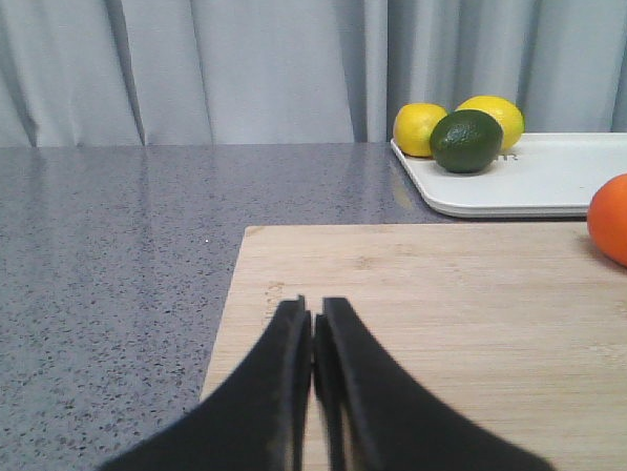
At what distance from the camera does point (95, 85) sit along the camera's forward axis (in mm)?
635

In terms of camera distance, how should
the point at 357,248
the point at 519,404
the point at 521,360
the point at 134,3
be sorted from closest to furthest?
the point at 519,404
the point at 521,360
the point at 357,248
the point at 134,3

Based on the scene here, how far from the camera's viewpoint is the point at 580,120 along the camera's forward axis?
70.7 cm

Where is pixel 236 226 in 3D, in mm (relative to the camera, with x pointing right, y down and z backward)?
(-63, -7, -423)

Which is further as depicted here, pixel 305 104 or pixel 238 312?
pixel 305 104

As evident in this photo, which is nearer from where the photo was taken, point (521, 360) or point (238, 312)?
point (521, 360)

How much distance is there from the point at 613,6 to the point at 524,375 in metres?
0.608

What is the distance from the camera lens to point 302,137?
2.247 ft

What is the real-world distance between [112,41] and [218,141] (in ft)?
0.570

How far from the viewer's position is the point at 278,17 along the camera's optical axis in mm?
623

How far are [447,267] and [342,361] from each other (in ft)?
0.797

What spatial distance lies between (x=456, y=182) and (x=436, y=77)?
23.4 centimetres

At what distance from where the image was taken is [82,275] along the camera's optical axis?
1.138ft

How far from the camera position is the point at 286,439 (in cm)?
6.8

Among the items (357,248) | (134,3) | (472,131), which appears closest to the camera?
(357,248)

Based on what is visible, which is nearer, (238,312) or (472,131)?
(238,312)

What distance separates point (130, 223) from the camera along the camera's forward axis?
430 millimetres

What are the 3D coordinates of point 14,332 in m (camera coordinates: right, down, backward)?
(-0.163, 0.053, -0.286)

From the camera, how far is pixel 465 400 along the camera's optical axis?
21.5 cm

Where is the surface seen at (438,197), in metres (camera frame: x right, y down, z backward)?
(0.115, -0.036, -0.475)

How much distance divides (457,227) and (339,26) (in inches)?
14.65

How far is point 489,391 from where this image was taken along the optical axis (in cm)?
21.9

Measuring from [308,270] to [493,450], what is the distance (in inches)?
10.01
